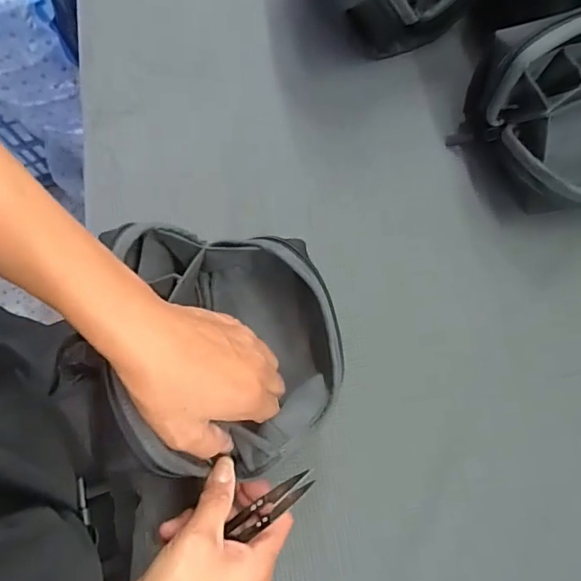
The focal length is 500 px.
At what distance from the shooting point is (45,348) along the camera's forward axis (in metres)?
0.376

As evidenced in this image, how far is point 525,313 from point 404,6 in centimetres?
27.9

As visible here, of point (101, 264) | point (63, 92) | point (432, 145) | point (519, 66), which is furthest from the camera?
point (63, 92)

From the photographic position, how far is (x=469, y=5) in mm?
451

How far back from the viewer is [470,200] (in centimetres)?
44.6

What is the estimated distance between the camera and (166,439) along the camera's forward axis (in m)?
0.272

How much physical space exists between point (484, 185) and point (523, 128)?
0.065 meters

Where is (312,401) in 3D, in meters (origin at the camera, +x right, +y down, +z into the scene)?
(0.015, 0.073, 0.323)

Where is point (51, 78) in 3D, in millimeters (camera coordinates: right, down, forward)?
(-478, -424, 1058)

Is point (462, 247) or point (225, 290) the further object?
point (462, 247)

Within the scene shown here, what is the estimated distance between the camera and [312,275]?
0.337 metres

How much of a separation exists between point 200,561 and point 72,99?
1086 mm

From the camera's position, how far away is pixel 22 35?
3.225 feet

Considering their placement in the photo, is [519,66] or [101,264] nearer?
[101,264]

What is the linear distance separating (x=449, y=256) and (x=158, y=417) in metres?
0.303

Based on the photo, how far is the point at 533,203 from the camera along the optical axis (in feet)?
1.297

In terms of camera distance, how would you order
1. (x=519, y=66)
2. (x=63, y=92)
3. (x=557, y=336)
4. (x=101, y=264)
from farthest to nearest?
(x=63, y=92), (x=557, y=336), (x=519, y=66), (x=101, y=264)

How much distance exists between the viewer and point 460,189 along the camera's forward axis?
0.450 m

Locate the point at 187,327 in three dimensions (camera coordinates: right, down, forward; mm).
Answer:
(-55, 20, 275)

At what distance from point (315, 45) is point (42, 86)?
794 mm

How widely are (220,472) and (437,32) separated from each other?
0.425 metres

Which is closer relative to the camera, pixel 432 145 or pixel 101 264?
pixel 101 264

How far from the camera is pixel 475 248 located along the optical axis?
44.6 cm
